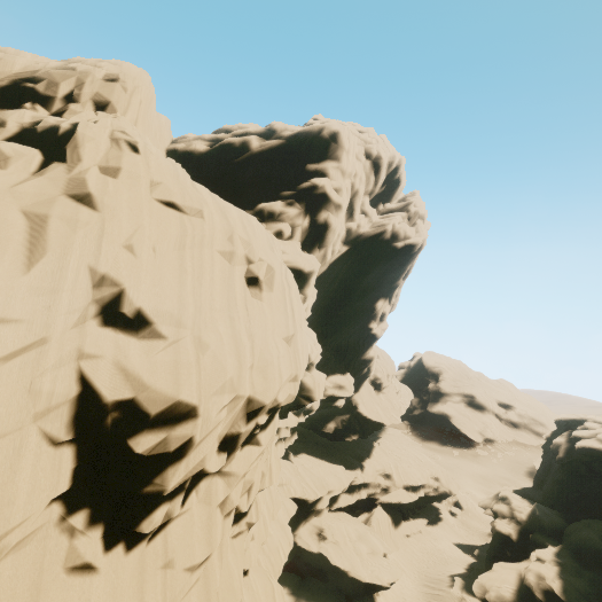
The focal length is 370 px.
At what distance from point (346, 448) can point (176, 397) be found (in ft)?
152

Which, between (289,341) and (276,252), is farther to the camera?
(276,252)

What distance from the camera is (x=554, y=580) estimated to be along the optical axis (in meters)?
29.8

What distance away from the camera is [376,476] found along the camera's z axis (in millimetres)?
48648

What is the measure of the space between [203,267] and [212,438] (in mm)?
5680

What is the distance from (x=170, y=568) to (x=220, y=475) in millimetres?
2799

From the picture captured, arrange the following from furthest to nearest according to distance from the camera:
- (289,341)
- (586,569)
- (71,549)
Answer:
1. (586,569)
2. (289,341)
3. (71,549)

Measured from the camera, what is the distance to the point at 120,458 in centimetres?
1008

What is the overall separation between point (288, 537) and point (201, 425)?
1862 cm

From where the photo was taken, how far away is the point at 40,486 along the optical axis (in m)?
8.59

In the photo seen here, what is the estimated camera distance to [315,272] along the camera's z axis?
81.3 ft

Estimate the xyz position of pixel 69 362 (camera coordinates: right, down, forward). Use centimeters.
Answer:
(-575, 151, 934)

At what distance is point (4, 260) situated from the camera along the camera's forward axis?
27.1 ft

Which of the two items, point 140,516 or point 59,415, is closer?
point 59,415

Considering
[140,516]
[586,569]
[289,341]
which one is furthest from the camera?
[586,569]

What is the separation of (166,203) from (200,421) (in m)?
7.44

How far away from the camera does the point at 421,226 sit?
138ft

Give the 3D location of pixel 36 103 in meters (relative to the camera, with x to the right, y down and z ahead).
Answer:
(-12.93, -9.69, 17.80)

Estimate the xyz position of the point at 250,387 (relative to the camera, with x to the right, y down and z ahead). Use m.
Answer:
(-1.70, 2.89, 12.70)

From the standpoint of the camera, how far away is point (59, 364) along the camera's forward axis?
9.08 m

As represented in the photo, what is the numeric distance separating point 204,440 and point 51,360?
4695mm

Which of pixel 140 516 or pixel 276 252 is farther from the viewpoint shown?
pixel 276 252

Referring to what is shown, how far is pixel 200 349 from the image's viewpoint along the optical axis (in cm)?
1170
